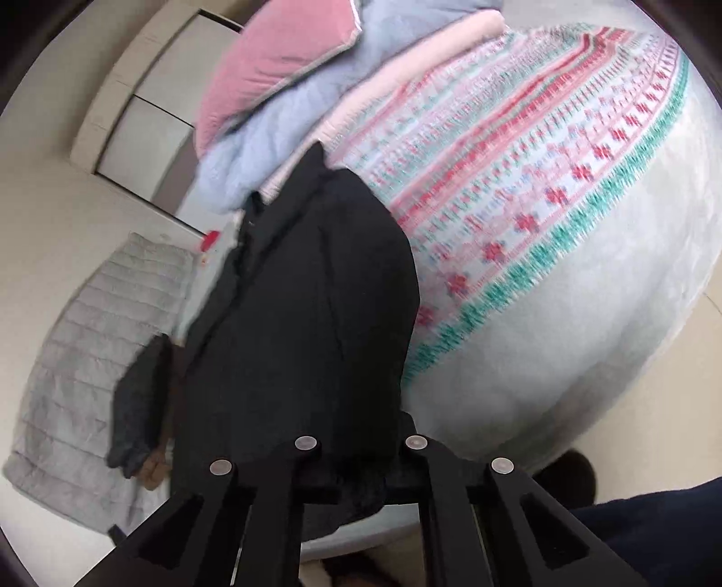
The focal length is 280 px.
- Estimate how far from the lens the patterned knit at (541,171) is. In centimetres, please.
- It's 13.8 centimetres away.
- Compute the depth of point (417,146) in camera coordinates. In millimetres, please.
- Around 266 millimetres.
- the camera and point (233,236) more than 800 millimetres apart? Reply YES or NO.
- YES
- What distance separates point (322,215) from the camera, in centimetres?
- The depth is 31.4 centimetres.
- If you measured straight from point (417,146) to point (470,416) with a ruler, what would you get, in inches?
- Close to 10.9 inches.
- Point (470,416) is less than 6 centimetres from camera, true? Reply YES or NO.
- NO
